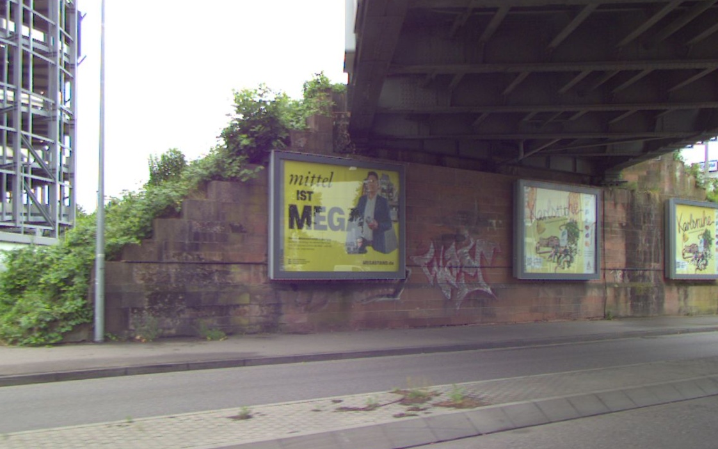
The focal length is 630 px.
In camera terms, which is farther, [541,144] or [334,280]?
[541,144]

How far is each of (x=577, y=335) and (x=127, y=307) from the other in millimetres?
10611

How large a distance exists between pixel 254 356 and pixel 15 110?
136 feet

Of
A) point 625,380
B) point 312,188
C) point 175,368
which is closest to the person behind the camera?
point 625,380

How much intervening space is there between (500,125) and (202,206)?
8734 millimetres

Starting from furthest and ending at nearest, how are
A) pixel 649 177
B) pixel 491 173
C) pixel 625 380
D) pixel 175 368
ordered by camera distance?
pixel 649 177
pixel 491 173
pixel 175 368
pixel 625 380

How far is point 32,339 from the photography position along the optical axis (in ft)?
35.5

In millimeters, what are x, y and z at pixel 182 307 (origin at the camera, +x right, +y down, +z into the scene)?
(-3704, 1652, 12773)

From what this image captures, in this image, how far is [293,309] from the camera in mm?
14486

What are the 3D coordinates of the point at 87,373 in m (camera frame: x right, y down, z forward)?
(-3.95, 2.07, 8.69)

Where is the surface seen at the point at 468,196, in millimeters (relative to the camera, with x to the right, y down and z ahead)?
(2999, -732, 18378)

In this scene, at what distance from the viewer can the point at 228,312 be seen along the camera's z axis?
13.5m

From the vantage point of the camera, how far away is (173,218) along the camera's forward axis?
13214 millimetres

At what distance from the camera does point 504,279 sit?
19.2 m

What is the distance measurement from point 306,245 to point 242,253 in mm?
1620

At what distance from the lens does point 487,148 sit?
20589 mm

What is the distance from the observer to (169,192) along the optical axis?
13.1 metres

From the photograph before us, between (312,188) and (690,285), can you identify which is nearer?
(312,188)

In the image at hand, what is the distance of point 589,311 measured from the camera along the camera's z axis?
21585 millimetres

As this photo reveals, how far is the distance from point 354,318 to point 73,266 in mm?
6781

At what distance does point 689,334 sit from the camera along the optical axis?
17.3 m

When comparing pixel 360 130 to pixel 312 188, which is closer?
pixel 312 188

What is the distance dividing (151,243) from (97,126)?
8.09ft
